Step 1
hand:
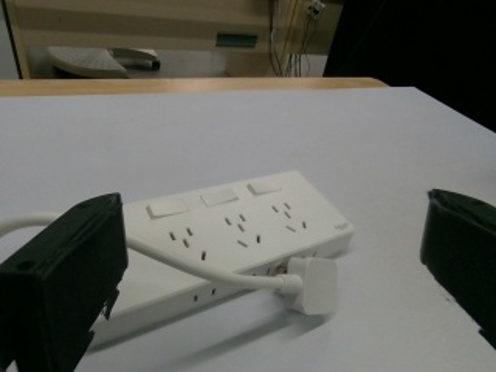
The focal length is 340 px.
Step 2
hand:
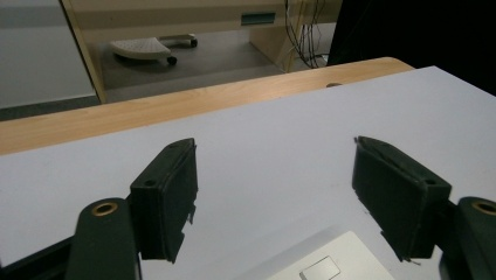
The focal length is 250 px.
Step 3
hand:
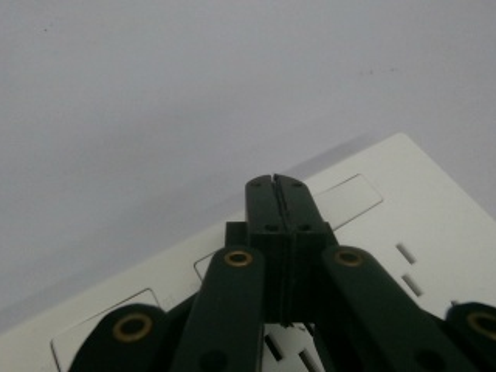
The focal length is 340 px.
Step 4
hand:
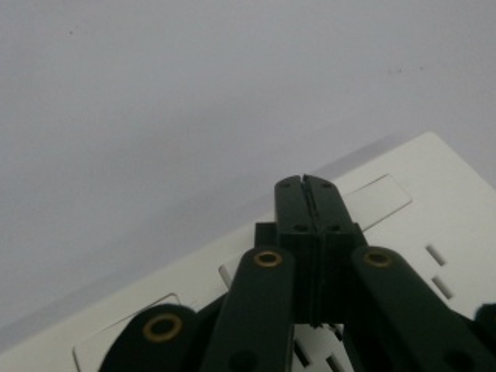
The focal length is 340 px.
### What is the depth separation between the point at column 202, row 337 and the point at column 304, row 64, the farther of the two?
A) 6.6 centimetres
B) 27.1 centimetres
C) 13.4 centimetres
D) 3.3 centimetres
C

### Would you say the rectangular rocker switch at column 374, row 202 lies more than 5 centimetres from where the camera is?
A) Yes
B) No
A

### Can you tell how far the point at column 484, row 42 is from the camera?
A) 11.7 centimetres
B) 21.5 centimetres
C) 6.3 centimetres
B

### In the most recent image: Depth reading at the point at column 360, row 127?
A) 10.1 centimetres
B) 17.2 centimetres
B

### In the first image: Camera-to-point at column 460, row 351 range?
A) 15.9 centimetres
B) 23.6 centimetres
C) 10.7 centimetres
B

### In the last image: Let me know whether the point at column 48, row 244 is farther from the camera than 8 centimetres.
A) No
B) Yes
B

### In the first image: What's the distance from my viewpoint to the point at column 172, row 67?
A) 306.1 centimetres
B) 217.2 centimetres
B

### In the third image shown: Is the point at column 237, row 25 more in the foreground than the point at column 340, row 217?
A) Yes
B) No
B

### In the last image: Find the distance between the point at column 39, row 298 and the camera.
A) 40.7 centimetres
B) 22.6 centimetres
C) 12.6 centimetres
C

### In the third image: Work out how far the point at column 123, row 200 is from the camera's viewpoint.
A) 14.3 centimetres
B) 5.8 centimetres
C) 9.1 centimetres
A

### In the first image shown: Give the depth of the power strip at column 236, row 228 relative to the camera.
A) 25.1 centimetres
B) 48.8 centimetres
A

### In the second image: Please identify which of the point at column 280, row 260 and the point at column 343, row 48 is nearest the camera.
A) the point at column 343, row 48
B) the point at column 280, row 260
B

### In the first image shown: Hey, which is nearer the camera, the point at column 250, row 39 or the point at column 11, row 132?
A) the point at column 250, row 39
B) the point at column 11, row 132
B

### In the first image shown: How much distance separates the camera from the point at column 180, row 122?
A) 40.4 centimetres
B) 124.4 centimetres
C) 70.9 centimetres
A

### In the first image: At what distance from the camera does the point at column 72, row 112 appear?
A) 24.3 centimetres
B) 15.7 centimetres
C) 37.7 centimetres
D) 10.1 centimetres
C

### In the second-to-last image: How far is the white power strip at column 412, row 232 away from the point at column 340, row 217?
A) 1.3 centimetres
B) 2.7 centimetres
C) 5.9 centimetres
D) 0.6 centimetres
B

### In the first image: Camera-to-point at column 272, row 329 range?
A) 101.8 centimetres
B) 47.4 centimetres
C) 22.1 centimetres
C

